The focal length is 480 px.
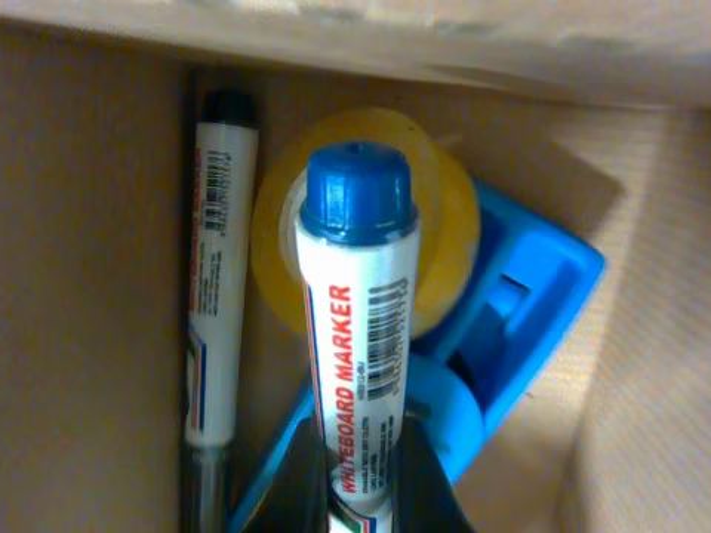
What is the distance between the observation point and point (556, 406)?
0.162m

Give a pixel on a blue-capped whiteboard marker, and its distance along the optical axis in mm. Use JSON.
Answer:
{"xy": [359, 320], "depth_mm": 62}

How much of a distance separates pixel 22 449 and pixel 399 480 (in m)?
0.065

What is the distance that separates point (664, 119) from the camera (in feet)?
0.425

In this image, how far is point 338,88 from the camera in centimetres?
13.1

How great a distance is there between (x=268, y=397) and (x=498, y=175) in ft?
0.345

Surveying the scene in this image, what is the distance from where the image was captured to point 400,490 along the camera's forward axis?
0.065m

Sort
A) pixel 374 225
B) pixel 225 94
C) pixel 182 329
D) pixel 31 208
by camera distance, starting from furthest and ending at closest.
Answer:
pixel 182 329 → pixel 225 94 → pixel 31 208 → pixel 374 225

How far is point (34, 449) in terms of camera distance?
85 mm

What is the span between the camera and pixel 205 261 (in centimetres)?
13.7

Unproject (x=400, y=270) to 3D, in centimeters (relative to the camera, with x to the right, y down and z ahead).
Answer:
(0.6, 0.0, 6.0)

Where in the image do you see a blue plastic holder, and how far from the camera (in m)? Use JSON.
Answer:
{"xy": [536, 302], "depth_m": 0.134}

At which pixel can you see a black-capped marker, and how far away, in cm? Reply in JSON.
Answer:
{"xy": [214, 267], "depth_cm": 13.7}

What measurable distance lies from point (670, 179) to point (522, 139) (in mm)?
42

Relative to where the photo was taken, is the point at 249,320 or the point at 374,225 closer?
the point at 374,225

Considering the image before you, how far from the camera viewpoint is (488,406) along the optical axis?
0.450 ft

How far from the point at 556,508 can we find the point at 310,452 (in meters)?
0.143

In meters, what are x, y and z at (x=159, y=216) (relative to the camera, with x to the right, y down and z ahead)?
(-0.050, -0.013, 0.123)

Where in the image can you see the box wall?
[516, 42]

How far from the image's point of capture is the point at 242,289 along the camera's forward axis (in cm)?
14.4

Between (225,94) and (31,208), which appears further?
(225,94)
